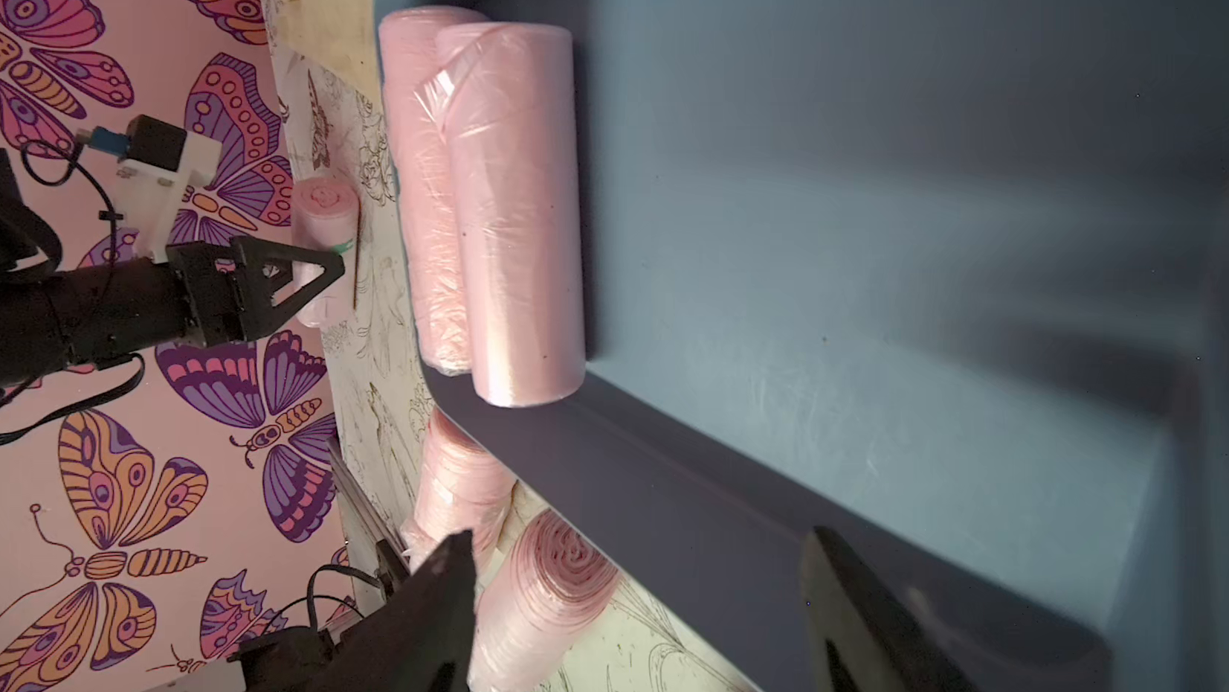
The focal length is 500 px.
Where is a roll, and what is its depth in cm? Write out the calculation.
Position in the image: (410, 27)
Opposite edges: (418, 348), (432, 6)
Span in pixels = sqrt((432 - 418)**2 + (348 - 6)**2) = 342 px
Actual span ~ 13.4 cm
Distance from the camera = focal length * actual span / span in pixels = 500 * 13.4 / 342 = 19.6 cm
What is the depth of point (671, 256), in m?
0.171
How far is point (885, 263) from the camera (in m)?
0.121
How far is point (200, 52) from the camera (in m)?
0.547
